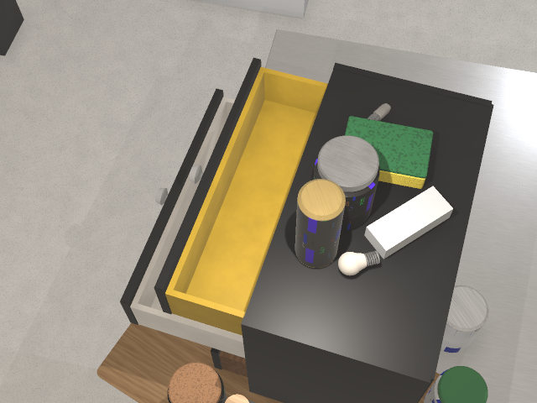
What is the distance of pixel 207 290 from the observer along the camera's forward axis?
99.4cm

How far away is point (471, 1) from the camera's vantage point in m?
2.50

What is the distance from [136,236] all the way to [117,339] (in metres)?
0.30

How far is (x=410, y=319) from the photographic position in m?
0.87

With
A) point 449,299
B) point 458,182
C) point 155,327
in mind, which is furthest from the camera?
point 155,327

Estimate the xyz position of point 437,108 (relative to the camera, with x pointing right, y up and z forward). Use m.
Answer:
(0.237, 0.130, 1.021)

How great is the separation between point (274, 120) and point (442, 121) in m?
0.26

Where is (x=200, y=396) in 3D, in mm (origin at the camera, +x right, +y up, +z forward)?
(-92, -267, 995)

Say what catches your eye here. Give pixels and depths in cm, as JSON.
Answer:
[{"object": "bulb", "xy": [357, 262], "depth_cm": 87.8}, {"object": "can", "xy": [319, 222], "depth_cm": 79.3}]

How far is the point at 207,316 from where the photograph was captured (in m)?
0.94

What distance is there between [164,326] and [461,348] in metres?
0.47

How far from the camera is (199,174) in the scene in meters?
1.03

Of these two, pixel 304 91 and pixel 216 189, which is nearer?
pixel 216 189

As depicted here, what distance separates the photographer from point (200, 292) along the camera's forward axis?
0.99 metres

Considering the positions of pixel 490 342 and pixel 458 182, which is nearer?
pixel 458 182

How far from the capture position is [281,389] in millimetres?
1065

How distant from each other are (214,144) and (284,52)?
374mm

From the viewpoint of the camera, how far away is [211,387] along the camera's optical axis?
1002mm
